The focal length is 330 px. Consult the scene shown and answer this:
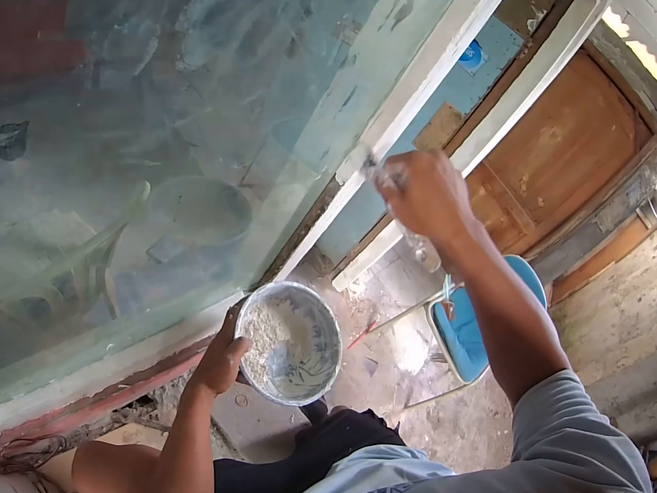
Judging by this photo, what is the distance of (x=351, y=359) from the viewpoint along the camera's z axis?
1539 millimetres

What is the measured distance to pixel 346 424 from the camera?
0.672m

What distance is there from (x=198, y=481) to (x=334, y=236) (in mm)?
1311

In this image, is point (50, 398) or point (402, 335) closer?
point (50, 398)

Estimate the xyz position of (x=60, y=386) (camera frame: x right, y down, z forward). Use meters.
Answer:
(-0.418, 0.232, 0.363)

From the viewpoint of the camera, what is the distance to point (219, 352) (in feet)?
1.412

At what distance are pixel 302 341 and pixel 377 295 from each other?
4.275 ft

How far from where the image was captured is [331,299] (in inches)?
65.96

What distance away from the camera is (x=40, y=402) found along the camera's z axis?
1.102ft

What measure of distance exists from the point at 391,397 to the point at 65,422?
1436 millimetres

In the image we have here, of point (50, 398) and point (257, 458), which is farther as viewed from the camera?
point (257, 458)

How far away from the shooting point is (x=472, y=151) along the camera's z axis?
1.039 metres

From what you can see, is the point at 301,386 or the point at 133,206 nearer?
the point at 301,386

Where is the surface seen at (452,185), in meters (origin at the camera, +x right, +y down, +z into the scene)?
(0.135, -0.064, 0.335)

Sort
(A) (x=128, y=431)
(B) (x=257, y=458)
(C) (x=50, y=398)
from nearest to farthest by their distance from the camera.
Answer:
(C) (x=50, y=398) < (A) (x=128, y=431) < (B) (x=257, y=458)

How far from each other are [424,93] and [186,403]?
49.6 cm

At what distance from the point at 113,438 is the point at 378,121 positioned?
2.535 feet

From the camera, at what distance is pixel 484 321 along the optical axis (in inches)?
13.09

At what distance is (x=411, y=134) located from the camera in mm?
1061

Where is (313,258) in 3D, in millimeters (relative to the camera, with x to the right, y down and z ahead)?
(-76, 63, 1708)

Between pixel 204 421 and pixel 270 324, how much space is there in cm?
21.0

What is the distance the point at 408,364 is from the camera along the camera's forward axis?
1692mm

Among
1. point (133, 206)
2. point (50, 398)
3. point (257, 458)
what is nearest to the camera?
point (50, 398)
